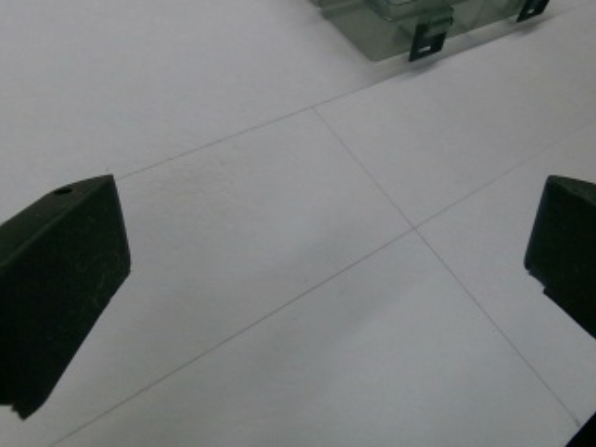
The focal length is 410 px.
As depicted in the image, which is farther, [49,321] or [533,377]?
[533,377]

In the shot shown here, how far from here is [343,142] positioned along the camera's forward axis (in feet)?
0.742

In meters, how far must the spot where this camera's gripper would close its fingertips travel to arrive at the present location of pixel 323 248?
0.085

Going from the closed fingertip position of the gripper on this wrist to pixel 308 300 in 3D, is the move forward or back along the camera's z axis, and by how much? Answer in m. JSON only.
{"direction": "forward", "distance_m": 0.069}

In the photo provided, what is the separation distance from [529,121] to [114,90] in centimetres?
25.4

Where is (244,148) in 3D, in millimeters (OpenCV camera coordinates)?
(-28, -40, 214)

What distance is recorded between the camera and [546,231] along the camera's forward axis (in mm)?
86

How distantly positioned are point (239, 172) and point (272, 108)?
0.050 metres

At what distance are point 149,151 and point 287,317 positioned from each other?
108 millimetres

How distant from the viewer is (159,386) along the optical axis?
15.0 centimetres

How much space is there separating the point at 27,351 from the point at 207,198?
0.450 ft

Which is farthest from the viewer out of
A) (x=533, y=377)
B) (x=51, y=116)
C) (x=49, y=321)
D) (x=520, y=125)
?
(x=520, y=125)

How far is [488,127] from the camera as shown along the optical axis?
9.90 inches

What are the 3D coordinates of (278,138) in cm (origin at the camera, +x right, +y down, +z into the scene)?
(-1.1, -4.6, 22.0)

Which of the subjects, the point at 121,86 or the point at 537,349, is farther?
the point at 121,86

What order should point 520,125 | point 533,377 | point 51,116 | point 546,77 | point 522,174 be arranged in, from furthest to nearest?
point 546,77 > point 520,125 > point 522,174 > point 51,116 > point 533,377

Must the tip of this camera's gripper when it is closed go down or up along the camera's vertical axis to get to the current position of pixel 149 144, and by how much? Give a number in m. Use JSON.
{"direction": "up", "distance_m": 0.036}

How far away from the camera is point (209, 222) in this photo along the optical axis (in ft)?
0.617

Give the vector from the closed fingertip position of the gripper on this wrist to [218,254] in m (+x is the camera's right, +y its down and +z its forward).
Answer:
(-0.041, 0.018, 0.073)

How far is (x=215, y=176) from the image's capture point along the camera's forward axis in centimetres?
20.2

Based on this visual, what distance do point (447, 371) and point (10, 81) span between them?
0.847 ft

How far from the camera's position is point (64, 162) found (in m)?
0.192

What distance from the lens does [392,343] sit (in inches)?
6.79

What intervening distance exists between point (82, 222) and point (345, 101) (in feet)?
0.646

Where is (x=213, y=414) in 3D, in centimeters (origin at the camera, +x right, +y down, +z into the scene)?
(-3.1, 7.0, 14.8)

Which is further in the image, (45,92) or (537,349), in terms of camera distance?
(45,92)

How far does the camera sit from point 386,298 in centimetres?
18.3
